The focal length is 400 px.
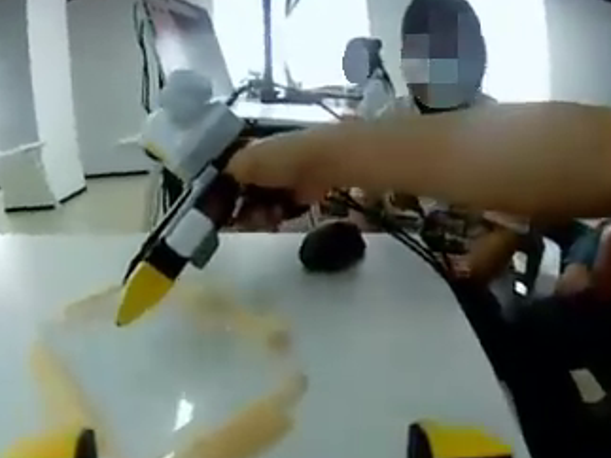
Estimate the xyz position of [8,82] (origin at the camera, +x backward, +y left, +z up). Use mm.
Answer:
(-3002, 2948, 1569)

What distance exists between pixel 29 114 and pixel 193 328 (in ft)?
13.25

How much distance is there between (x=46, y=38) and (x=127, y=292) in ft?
14.32

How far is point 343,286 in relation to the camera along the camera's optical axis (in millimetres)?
387

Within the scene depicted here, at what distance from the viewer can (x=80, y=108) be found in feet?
13.39

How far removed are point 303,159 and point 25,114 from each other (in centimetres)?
409.3

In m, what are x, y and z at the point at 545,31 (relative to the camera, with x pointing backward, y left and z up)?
(-3.766, -3.042, 2.401)

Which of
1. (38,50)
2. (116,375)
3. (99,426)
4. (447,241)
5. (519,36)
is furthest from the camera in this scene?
(519,36)

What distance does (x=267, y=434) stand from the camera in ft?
0.69

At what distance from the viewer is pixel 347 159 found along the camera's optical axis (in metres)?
0.32

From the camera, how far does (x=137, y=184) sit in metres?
4.17

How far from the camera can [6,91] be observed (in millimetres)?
3026

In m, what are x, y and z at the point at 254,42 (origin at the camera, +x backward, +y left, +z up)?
(-4.045, 0.508, 2.076)

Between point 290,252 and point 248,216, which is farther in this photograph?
point 290,252

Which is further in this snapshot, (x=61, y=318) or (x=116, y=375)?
(x=61, y=318)

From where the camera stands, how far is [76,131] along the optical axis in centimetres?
384.2

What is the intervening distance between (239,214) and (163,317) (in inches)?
4.50

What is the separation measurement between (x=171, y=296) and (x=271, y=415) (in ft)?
0.60

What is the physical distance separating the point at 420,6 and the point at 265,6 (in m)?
0.77

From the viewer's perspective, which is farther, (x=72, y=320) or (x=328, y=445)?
(x=72, y=320)

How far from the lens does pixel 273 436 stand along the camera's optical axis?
210mm

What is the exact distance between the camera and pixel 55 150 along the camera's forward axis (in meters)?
3.48

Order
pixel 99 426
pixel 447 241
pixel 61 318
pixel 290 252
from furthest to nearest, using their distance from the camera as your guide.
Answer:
pixel 447 241
pixel 290 252
pixel 61 318
pixel 99 426
